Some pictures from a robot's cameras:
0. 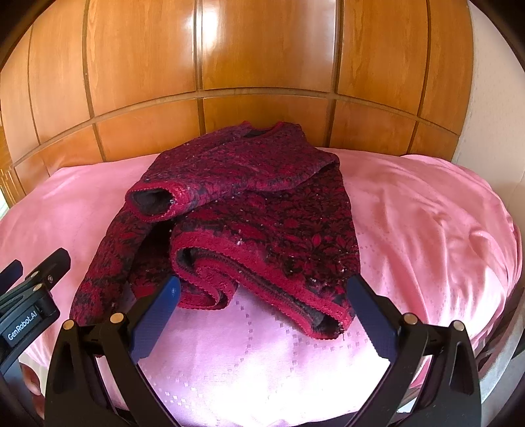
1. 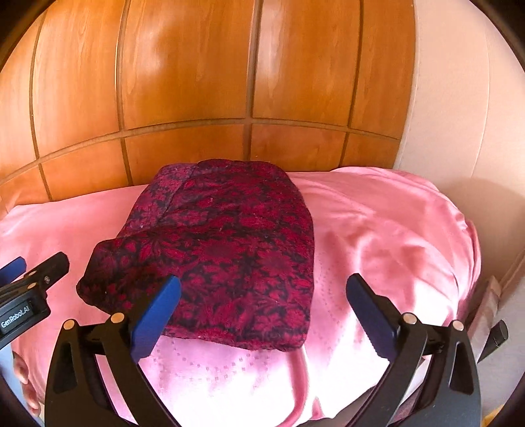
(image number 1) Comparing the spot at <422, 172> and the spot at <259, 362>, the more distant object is the spot at <422, 172>.
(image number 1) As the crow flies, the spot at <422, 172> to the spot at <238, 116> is 31.8 inches.
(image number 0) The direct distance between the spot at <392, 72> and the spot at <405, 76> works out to 2.2 inches.
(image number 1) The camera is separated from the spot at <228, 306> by 5.5 inches.
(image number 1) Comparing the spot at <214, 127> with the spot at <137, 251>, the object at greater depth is the spot at <214, 127>.
